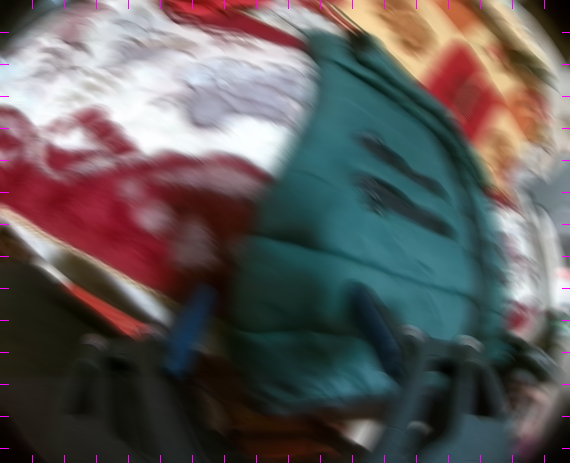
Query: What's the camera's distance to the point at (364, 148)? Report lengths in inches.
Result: ~5.8 inches.
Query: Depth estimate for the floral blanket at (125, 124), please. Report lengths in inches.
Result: ~4.7 inches.
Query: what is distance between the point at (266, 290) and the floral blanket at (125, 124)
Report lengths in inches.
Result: ~6.1 inches.
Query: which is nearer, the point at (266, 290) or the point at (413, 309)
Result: The point at (266, 290).
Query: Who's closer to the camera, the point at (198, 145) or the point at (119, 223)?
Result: The point at (119, 223).
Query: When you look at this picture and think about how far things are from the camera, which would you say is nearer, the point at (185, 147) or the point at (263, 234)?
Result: The point at (263, 234).
